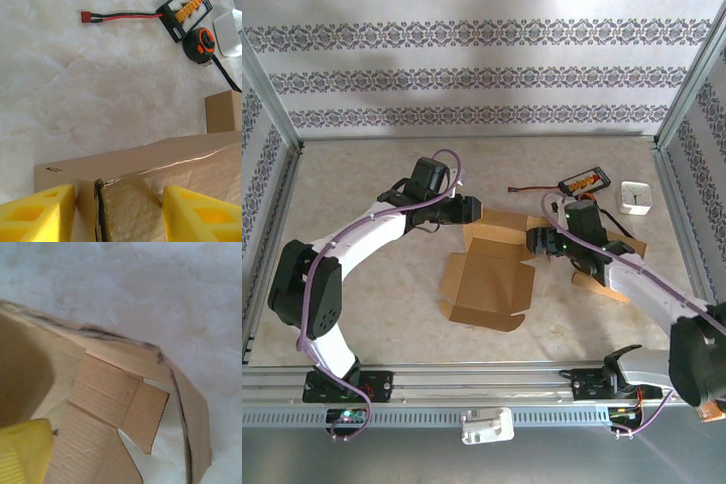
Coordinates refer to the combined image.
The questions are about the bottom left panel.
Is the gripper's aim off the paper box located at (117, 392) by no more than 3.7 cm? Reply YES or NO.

NO

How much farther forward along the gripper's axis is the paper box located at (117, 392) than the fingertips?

10.3 cm

